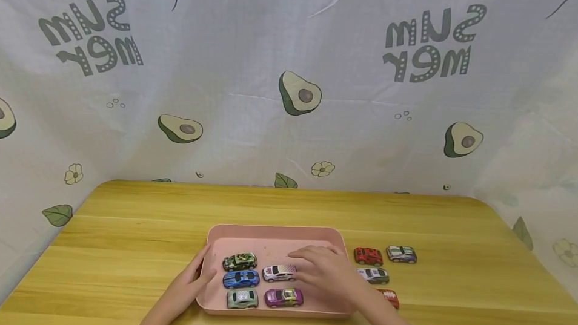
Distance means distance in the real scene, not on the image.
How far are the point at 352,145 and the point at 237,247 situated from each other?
1.159ft

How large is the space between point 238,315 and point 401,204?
0.466 meters

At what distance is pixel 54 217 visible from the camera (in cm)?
53.7

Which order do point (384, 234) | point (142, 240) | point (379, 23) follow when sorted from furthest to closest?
1. point (384, 234)
2. point (142, 240)
3. point (379, 23)

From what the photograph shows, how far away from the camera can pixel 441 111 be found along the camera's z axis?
1.985 feet

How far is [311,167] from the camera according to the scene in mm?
695

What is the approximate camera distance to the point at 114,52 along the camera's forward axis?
50.2cm

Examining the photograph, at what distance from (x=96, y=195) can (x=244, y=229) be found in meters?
0.390

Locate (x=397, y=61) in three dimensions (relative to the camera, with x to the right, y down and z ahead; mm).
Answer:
(197, -204, 547)

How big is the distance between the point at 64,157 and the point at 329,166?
1.929ft

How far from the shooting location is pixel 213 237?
570 mm

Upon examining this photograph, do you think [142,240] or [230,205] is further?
[230,205]

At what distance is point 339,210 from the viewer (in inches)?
26.58

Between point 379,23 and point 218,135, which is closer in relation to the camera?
point 379,23

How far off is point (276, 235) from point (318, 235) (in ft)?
0.287

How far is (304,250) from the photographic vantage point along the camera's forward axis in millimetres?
487

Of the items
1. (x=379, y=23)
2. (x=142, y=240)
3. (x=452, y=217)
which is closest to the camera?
(x=379, y=23)

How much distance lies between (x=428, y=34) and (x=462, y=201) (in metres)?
0.458

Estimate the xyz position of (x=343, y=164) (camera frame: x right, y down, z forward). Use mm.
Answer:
(129, 7, 699)

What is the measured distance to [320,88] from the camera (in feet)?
1.843

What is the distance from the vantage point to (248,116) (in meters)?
0.599

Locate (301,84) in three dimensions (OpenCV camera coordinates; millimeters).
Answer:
(23, -165, 549)

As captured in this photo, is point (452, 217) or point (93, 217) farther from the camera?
point (452, 217)
